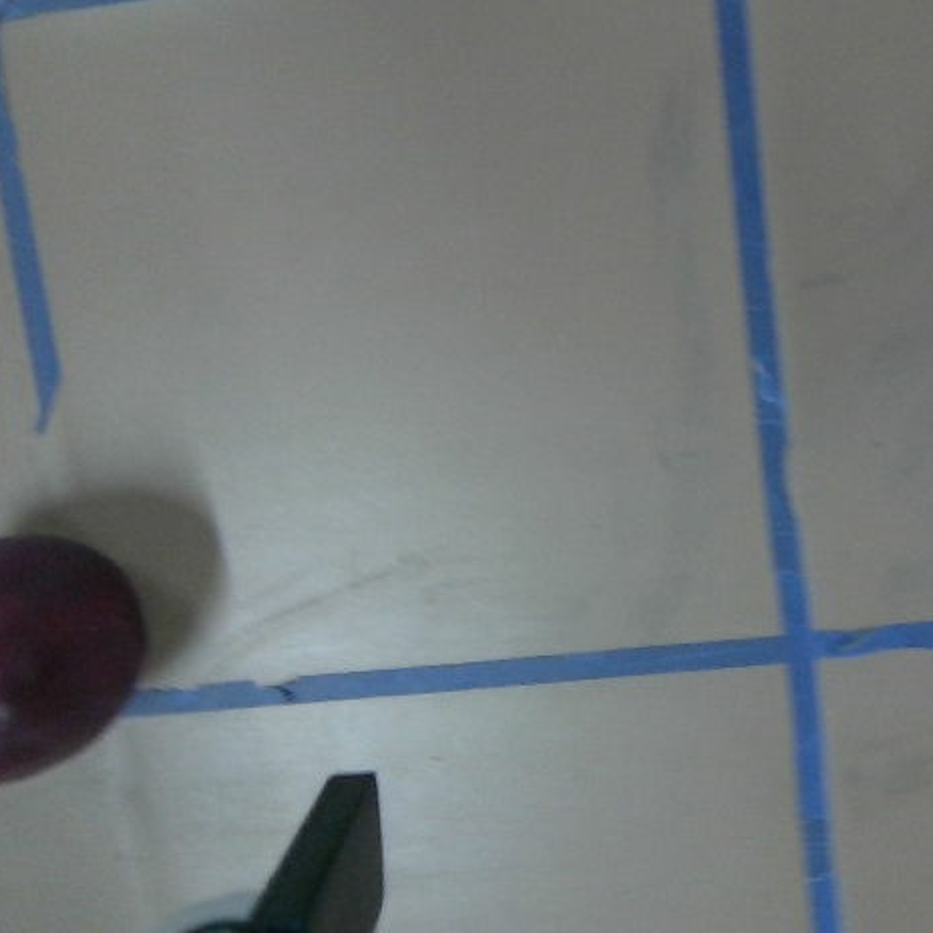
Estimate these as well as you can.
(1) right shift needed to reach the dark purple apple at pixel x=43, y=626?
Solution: no
